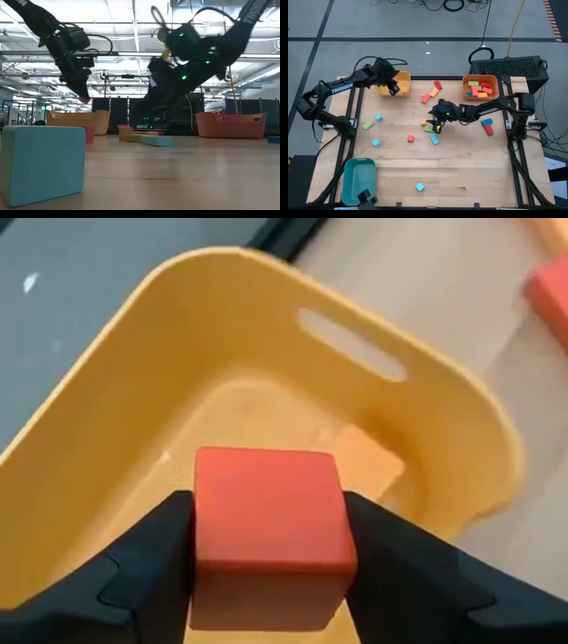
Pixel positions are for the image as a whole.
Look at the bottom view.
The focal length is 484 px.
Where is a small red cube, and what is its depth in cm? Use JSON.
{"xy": [271, 514], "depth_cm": 9.3}
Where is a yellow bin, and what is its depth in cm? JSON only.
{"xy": [188, 388], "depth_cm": 23.3}
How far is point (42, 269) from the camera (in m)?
1.319
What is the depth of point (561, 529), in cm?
20.4
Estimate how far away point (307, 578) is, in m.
0.090
